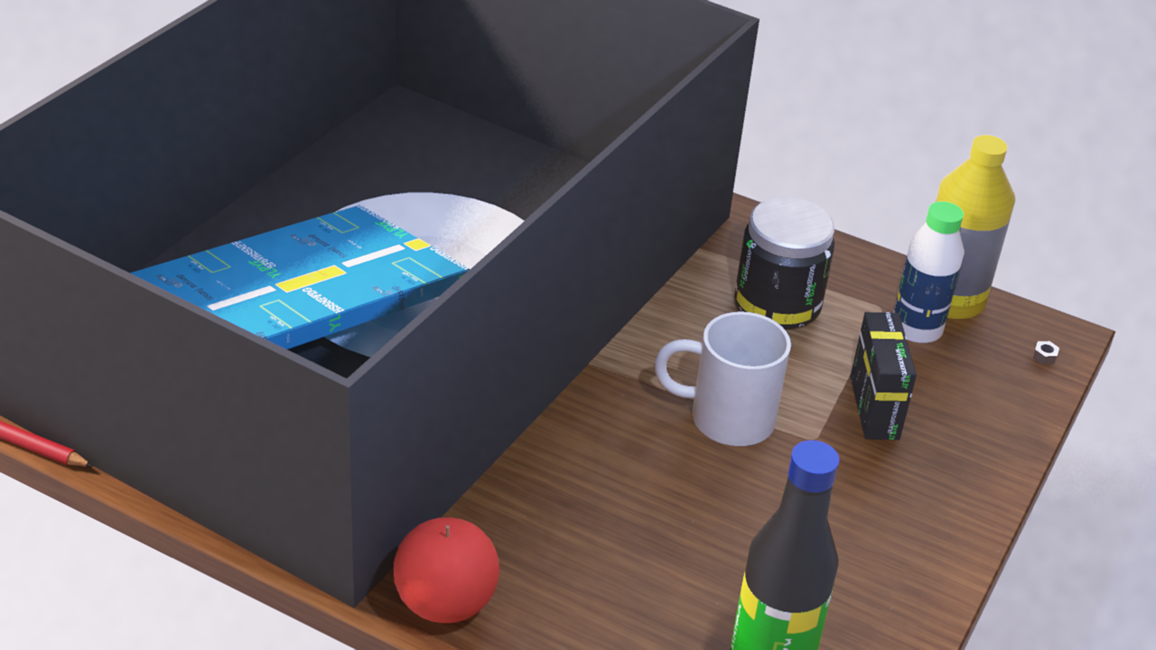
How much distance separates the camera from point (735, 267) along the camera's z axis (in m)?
1.625

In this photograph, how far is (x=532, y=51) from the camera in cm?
169.8

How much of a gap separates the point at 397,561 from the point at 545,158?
0.598 m

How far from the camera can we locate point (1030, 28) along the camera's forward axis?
3.780 m

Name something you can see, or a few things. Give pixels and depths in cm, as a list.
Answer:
- box (882, 376): 141.1 cm
- bottle (931, 273): 151.0 cm

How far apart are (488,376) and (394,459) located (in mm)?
122

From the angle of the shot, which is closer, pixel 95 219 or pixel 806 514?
pixel 806 514

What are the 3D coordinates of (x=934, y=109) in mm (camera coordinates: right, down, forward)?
(718, -434, 3501)

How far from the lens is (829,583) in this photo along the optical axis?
1151 millimetres

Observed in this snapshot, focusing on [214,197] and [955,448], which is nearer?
[955,448]

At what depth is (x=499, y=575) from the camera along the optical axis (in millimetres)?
1315

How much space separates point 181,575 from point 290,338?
1142mm

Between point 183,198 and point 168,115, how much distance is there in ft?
0.311

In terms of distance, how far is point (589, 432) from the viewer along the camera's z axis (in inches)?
56.74

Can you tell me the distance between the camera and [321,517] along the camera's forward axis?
4.066ft

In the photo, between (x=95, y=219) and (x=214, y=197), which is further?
(x=214, y=197)

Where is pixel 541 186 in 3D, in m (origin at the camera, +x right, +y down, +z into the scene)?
(-0.036, -0.136, 1.699)

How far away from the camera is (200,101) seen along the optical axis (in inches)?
60.66
